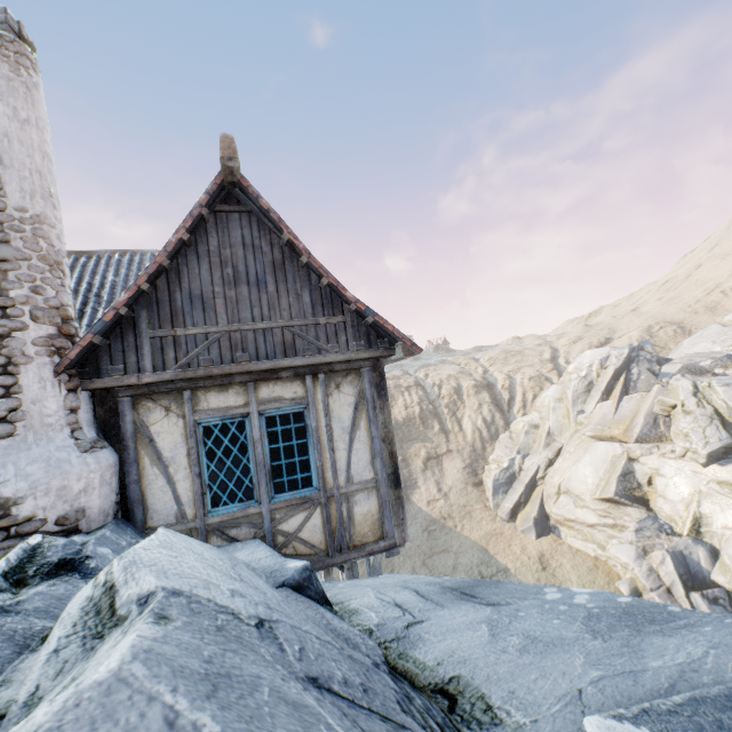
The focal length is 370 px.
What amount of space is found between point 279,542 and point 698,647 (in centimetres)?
456

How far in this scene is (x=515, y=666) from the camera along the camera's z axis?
9.39 ft

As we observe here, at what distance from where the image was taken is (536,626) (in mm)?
3395

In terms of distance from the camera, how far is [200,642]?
1891mm

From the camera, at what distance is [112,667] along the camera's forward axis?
1534 mm

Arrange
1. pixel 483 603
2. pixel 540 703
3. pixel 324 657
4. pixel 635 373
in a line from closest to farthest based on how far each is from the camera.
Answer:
pixel 324 657, pixel 540 703, pixel 483 603, pixel 635 373

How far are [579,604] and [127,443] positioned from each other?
564 cm

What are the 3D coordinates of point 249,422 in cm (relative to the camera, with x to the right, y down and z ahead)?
(-171, 83, 538)

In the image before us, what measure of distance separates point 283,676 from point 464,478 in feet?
99.7

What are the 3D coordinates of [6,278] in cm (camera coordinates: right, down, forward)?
(-415, -101, 422)

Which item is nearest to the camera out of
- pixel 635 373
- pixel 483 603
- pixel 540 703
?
pixel 540 703

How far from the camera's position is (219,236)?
538cm

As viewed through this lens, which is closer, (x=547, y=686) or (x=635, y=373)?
(x=547, y=686)

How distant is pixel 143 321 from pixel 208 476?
2.29 metres

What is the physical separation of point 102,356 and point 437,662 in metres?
5.11

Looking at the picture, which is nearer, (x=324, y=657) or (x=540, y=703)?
(x=324, y=657)

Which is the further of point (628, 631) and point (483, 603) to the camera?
point (483, 603)

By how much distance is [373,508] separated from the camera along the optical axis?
5.77 meters

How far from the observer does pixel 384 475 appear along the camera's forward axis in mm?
5848

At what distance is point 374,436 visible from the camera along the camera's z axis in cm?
587

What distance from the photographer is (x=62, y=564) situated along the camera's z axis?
3256 mm

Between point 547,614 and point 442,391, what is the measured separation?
1639 inches

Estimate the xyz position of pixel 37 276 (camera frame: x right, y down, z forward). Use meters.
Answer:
(-3.97, -1.08, 4.41)
